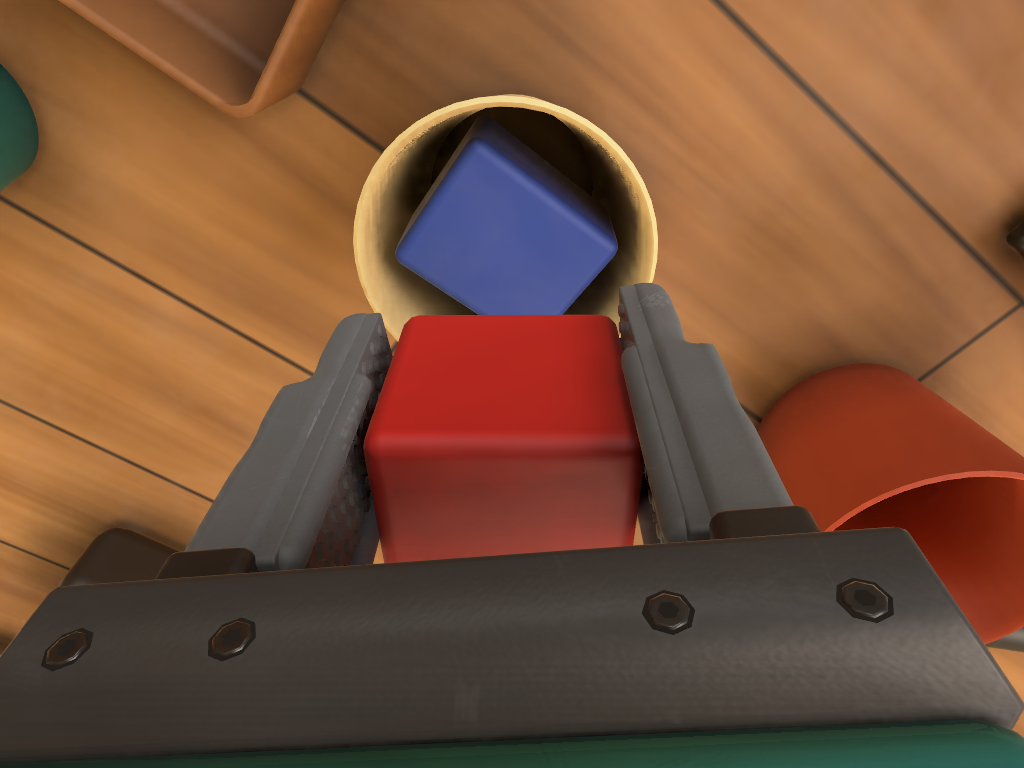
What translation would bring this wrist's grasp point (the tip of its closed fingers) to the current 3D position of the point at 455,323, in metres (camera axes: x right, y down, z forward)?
(-0.011, -0.005, -0.012)

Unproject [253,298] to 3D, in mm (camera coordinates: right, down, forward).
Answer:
(-125, -41, 304)

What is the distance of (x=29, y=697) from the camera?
6.1 centimetres

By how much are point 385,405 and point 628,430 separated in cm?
4.4

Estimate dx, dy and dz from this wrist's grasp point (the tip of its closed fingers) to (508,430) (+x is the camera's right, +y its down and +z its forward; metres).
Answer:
(0.001, 0.016, -0.045)

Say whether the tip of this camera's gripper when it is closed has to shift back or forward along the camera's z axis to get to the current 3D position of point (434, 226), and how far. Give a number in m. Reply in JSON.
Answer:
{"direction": "forward", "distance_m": 0.049}

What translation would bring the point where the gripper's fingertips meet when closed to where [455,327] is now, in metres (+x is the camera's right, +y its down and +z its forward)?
(-0.011, -0.004, -0.013)

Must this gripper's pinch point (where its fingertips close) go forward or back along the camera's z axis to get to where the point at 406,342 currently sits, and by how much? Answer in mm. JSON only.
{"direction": "back", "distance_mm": 18}

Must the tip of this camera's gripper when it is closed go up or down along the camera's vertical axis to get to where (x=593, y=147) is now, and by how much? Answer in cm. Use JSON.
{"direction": "up", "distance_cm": 7.6}

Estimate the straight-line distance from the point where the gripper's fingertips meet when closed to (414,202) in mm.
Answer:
120

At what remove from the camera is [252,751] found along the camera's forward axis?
0.179ft

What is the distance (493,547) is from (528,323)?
0.050 metres

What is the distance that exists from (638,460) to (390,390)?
0.157 feet

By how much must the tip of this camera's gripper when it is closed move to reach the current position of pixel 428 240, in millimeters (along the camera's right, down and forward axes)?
(-26, -39, 52)

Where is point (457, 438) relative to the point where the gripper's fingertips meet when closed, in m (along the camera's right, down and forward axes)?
(-0.008, 0.018, -0.046)

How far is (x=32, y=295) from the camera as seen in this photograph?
0.306 m

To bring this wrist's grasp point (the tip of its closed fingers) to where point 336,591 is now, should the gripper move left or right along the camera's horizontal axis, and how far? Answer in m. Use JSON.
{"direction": "left", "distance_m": 0.017}

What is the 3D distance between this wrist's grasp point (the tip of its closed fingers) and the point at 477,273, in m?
0.066

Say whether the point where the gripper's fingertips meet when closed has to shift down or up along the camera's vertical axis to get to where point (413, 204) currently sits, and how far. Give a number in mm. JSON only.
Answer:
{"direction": "up", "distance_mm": 62}

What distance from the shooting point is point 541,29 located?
0.237 m
